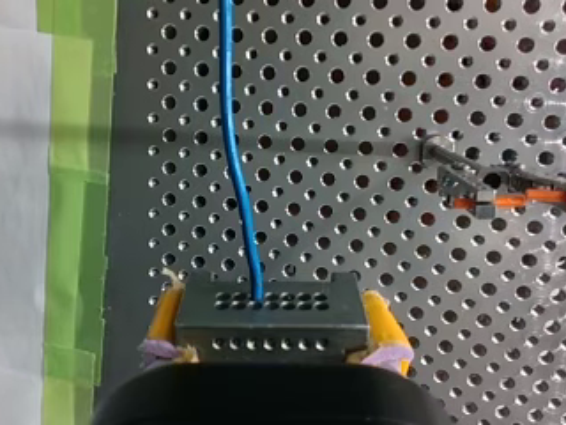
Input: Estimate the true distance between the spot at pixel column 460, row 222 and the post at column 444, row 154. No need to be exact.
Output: It comes to 0.06 m.
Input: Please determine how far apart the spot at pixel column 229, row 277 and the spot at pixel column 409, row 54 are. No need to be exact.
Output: I'd say 0.17 m.
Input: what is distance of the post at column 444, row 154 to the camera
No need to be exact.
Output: 0.28 m from the camera.
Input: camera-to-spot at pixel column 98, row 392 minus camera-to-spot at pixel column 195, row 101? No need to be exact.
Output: Roughly 0.05 m farther from the camera.
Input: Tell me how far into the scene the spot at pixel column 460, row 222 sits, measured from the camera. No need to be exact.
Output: Close to 0.33 m.
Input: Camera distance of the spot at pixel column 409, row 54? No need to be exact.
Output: That's 0.31 m.
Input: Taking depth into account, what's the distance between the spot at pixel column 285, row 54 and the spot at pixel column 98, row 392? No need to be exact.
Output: 0.26 m or so.
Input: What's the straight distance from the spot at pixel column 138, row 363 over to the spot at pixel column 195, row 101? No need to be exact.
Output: Looks like 0.18 m.
